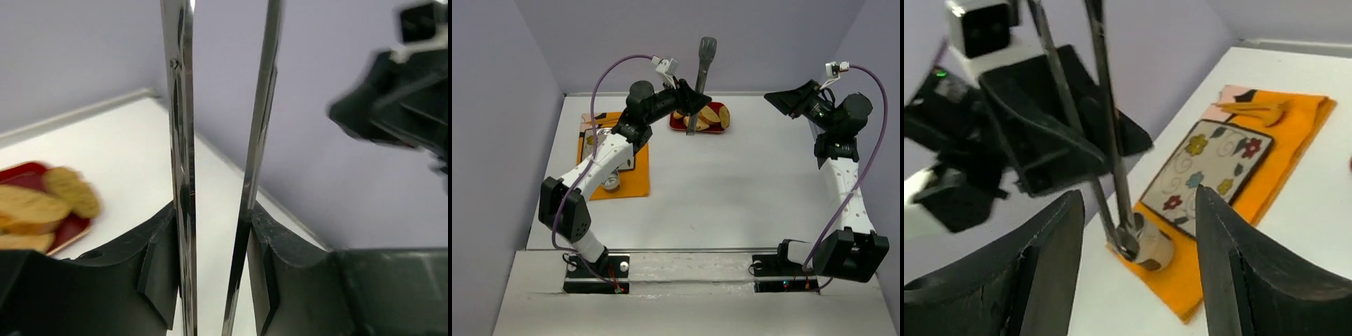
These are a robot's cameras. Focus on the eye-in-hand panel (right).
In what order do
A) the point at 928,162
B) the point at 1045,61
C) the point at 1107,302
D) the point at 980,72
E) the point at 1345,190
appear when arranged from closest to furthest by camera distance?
the point at 980,72 → the point at 1045,61 → the point at 1345,190 → the point at 1107,302 → the point at 928,162

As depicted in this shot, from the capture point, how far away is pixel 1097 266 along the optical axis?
86.5 centimetres

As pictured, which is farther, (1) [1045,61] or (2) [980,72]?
(1) [1045,61]

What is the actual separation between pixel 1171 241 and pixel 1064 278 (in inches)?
25.27

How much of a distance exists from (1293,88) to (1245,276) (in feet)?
2.467

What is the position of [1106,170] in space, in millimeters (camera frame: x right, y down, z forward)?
(-13, 1, 286)

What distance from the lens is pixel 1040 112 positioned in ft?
1.021

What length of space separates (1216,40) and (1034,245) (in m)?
0.989

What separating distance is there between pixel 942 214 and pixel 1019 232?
1.235 ft

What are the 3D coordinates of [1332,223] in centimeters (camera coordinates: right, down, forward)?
(26.2, 7.1, 55.3)

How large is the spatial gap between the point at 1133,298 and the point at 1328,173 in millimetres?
369

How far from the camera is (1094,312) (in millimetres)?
793

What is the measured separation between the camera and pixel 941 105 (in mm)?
377

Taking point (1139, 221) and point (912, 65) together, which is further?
point (912, 65)

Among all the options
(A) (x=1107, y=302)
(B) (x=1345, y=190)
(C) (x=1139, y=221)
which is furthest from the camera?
(A) (x=1107, y=302)

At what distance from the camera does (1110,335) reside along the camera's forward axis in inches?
28.77

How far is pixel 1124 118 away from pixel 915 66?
63.7cm

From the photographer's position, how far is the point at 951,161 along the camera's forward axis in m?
0.416

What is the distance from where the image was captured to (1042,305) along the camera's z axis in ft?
0.294

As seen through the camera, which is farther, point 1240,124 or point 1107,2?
point 1107,2

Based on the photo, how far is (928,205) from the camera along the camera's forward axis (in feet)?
1.442

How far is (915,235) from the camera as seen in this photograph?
46.8 cm

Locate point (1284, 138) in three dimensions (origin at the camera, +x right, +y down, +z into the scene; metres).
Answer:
(0.251, -0.048, 0.692)
